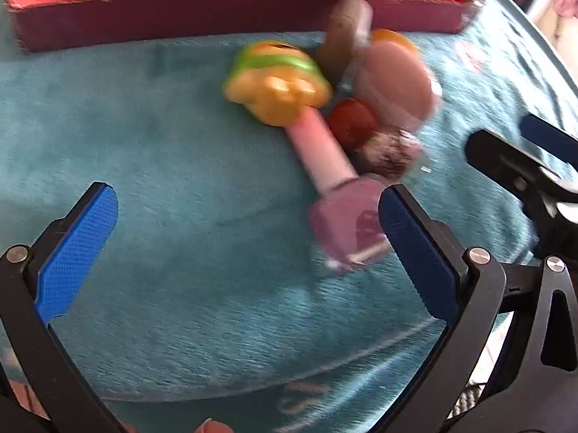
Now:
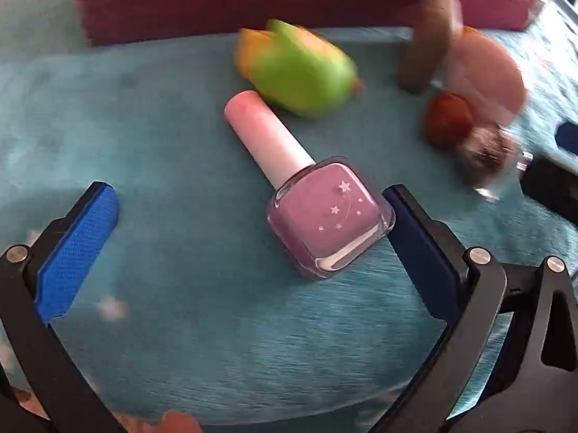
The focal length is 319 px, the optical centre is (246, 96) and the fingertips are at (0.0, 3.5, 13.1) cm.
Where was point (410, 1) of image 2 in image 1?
[324, 8]
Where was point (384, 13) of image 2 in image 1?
[302, 18]
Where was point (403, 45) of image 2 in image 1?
[316, 50]
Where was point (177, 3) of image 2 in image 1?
[98, 16]
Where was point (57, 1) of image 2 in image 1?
out of view
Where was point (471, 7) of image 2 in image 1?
[394, 12]
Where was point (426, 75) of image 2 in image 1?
[336, 80]
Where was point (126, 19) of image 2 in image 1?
[53, 30]
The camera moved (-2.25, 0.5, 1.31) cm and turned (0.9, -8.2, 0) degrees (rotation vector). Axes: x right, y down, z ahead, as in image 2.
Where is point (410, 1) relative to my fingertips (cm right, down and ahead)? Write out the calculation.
Match in image 1: (324, 8)
Lens distortion: too large to triangulate
Depth ≈ 16.3 cm
Right of the camera ≈ 9.6 cm
Down from the camera ≈ -5.5 cm
Offset = (right, down, depth) − fingertips = (9.6, -5.5, 16.3) − (0.0, 3.5, 13.1) = (9.6, -9.0, 3.2) cm
Would the fingertips close on that exact spot? no
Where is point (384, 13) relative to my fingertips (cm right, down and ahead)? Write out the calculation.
Match in image 1: (302, 18)
Lens distortion: too large to triangulate
Depth ≈ 17.4 cm
Right of the camera ≈ 8.3 cm
Down from the camera ≈ -5.0 cm
Offset = (right, down, depth) − fingertips = (8.3, -5.0, 17.4) − (0.0, 3.5, 13.1) = (8.3, -8.5, 4.3) cm
Would the fingertips close on that exact spot? no
